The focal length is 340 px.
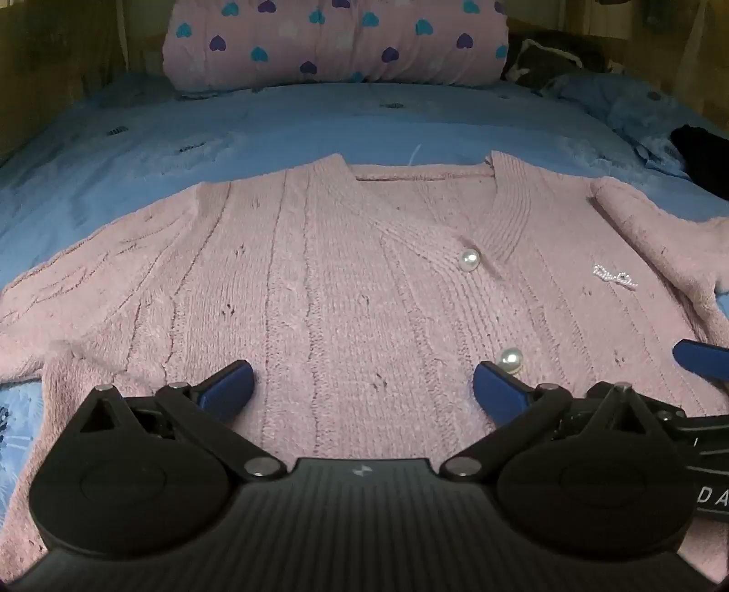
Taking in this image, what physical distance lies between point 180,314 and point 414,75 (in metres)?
0.786

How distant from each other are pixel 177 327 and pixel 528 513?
177 mm

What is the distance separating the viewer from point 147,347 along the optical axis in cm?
15.4

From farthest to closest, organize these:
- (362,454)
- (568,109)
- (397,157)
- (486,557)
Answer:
(568,109)
(397,157)
(362,454)
(486,557)

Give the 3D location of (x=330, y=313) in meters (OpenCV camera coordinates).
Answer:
(-0.017, 0.013, 0.176)

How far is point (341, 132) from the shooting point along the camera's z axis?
1.388 feet

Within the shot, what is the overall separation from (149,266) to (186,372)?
0.094 metres

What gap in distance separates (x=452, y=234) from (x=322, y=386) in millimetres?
130

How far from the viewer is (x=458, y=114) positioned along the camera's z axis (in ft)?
1.731

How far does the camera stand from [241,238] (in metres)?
0.223

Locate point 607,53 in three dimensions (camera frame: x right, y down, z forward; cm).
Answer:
(87.6, -84.5, 75.8)

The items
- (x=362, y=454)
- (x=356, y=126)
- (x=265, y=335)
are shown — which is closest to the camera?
(x=362, y=454)

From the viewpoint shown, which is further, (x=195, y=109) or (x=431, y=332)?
(x=195, y=109)

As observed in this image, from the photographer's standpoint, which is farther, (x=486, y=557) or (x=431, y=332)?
(x=431, y=332)

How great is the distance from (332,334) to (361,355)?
0.060ft

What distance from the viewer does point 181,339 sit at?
160mm

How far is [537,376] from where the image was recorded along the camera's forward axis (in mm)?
141

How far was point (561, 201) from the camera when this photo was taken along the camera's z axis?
0.870 ft

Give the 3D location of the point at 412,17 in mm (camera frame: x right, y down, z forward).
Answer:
(111, -614, 588)

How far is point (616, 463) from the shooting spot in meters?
0.049

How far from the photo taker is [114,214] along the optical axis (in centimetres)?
29.3

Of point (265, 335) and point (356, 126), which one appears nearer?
point (265, 335)

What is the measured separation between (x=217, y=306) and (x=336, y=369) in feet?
0.246
